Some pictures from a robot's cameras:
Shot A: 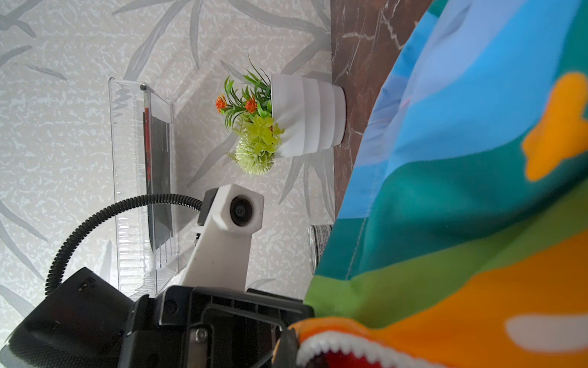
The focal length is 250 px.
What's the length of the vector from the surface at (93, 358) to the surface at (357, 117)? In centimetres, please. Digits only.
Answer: 34.9
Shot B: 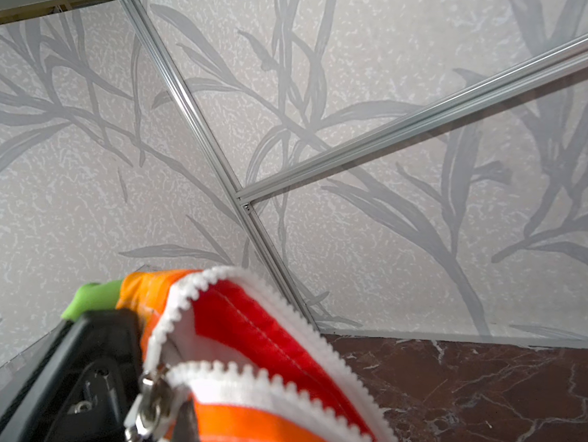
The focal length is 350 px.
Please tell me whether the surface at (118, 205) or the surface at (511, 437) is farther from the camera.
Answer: surface at (118, 205)
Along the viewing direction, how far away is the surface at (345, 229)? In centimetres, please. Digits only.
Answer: 81.1
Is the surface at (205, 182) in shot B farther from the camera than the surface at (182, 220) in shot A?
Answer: yes
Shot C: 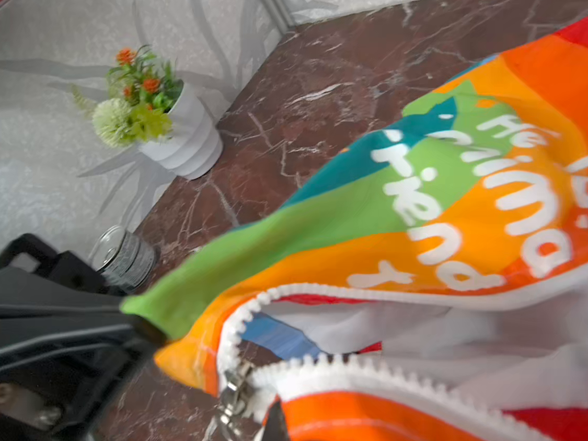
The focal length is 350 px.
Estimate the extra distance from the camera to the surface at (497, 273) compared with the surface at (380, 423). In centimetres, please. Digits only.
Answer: 10.8
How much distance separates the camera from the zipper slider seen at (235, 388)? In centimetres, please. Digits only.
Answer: 9.9
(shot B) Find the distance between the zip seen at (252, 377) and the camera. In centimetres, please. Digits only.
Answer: 8.0
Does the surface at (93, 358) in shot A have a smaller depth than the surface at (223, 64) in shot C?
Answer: yes
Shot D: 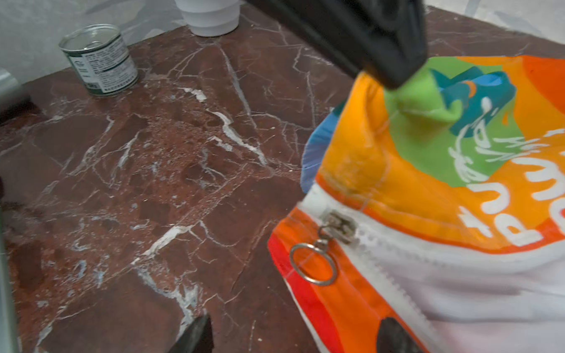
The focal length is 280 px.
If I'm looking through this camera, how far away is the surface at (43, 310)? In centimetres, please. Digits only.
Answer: 22.2
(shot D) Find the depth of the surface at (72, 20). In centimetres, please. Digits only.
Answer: 49.1
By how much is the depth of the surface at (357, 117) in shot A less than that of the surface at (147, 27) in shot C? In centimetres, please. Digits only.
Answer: 27.3
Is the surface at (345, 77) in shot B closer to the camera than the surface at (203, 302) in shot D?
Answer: no
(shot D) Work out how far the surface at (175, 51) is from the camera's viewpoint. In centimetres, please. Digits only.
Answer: 47.5
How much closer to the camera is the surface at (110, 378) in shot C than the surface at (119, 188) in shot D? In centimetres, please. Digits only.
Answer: 15.6
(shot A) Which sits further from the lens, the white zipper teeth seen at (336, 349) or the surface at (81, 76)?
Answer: surface at (81, 76)
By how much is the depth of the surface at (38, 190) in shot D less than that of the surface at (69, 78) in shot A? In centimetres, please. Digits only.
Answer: 22.2
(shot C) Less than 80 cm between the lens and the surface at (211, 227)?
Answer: yes
